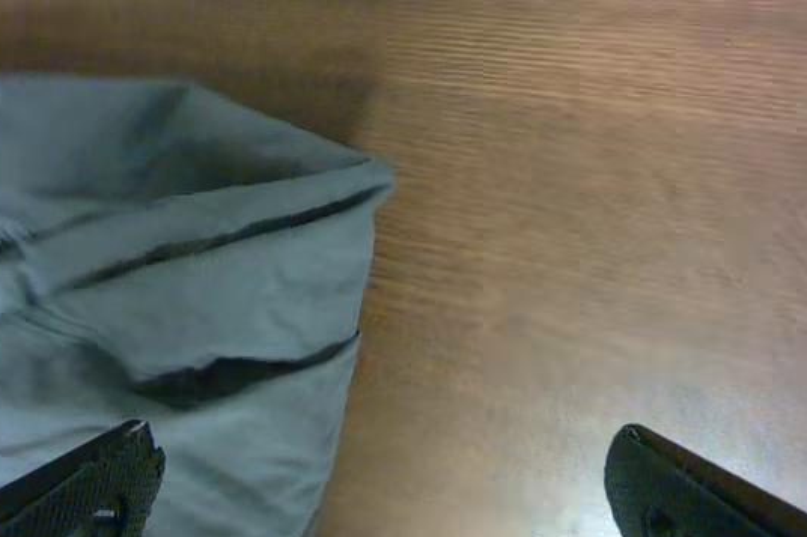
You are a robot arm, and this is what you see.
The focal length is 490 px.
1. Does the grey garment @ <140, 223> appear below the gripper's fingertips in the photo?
No.
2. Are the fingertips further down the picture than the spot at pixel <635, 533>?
No.
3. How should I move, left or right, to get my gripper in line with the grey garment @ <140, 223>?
Left.
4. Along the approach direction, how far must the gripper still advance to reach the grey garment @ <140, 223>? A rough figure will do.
Around 12 centimeters.
